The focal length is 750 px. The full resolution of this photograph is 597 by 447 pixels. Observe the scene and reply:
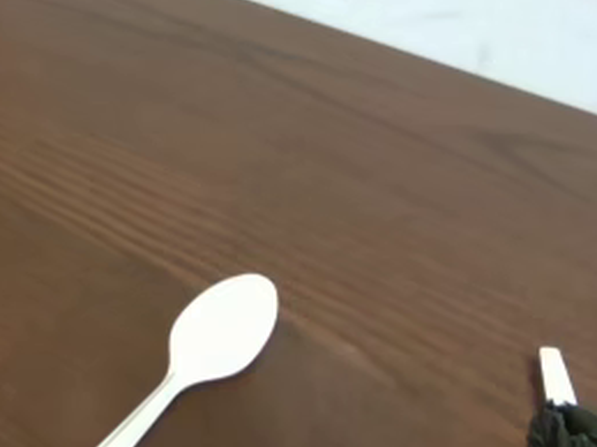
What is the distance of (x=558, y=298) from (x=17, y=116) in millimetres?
319

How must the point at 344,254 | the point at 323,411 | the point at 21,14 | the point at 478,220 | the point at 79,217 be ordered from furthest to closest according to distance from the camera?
the point at 21,14 > the point at 478,220 > the point at 344,254 > the point at 79,217 > the point at 323,411

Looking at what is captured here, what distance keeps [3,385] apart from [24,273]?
0.07 metres

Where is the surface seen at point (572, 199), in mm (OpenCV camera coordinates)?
(166, -16, 498)

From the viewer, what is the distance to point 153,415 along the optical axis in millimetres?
292

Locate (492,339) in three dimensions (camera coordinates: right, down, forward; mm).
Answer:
(89, 55, 379)

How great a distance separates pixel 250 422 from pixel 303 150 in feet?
0.69

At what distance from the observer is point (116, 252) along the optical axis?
36.1 centimetres

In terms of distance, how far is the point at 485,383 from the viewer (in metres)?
0.35

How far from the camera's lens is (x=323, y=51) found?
59.6 centimetres

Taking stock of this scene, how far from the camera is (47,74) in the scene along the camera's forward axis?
47.6cm

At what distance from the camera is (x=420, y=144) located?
51.2 centimetres

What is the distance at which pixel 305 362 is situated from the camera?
13.22 inches

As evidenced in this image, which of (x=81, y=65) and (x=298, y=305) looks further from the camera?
(x=81, y=65)

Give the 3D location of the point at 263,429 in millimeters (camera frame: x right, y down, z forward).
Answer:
(-15, 81, 303)

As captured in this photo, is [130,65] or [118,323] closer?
[118,323]

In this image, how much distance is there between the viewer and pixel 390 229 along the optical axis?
0.43 meters

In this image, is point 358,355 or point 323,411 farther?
point 358,355

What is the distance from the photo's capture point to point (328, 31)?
62.7cm

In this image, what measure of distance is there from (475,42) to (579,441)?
21.73 inches

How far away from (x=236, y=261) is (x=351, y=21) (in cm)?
32.4

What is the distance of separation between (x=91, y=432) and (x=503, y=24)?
1.490 ft

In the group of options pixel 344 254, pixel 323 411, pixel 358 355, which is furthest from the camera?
pixel 344 254
